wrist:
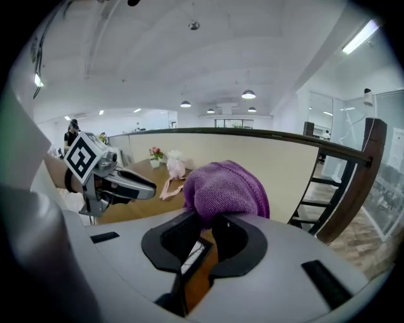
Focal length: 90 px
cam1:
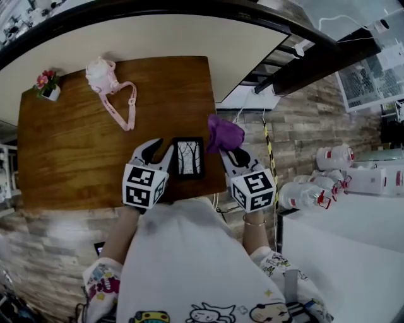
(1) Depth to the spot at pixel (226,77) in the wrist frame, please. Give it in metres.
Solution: 3.12 meters.
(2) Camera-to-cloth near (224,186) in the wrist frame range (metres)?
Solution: 0.09 meters.
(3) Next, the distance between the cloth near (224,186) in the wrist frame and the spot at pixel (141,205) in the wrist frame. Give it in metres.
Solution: 0.42 meters.
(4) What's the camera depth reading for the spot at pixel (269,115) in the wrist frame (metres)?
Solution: 4.26 meters.
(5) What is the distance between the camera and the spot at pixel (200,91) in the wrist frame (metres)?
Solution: 4.31 meters.
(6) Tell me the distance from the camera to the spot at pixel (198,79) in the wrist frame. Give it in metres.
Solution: 3.42 meters.
